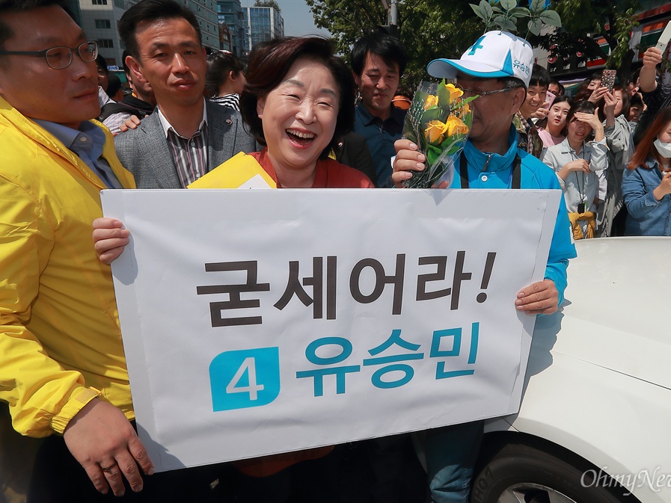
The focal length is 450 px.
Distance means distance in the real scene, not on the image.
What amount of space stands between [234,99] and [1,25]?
2807 millimetres

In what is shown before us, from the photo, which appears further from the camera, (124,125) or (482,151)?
(124,125)

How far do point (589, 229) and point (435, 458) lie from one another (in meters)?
3.26

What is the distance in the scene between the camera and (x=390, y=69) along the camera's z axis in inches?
139

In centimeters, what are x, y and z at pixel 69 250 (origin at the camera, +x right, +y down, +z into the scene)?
(-79, 0, 135)

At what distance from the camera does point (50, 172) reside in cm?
132

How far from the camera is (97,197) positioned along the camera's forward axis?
1466 mm

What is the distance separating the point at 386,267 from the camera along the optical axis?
1.51 meters

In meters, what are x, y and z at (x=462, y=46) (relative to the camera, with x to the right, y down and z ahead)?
(3.39, -5.47, 12.10)

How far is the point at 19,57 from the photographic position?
1.37 m

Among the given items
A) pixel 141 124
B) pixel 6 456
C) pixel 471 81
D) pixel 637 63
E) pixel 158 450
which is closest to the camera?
pixel 6 456

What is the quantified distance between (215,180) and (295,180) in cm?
32

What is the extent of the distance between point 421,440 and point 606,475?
0.75 m

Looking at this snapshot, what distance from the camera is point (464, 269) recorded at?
61.7 inches

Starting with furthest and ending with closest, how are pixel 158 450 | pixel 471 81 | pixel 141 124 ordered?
1. pixel 141 124
2. pixel 471 81
3. pixel 158 450

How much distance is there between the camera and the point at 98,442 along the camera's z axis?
1.18 metres

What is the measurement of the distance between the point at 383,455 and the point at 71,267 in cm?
161

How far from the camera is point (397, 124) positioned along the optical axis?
377 centimetres

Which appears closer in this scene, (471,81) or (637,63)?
(471,81)

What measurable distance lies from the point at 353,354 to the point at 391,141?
2457mm

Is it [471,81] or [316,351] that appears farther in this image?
[471,81]

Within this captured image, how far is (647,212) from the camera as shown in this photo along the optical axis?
3731 mm

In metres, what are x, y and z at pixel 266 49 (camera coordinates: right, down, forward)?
(-0.26, -0.77, 1.72)
